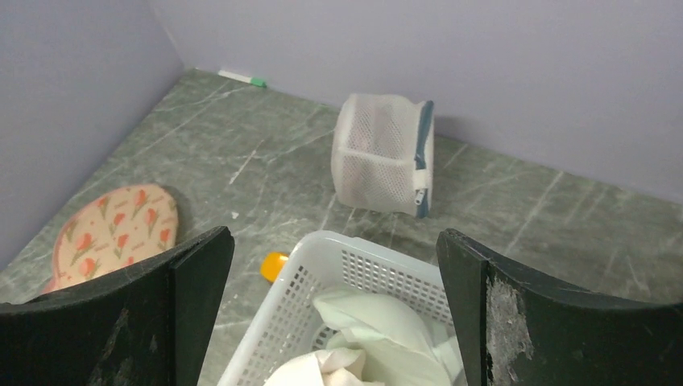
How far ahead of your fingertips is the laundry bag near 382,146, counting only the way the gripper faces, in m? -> 0.243 m.
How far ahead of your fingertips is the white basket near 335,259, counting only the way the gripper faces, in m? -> 0.136 m.
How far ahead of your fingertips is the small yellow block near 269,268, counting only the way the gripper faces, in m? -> 0.156 m.
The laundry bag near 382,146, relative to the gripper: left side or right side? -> Right.
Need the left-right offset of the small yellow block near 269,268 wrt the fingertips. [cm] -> 10.7 cm left.
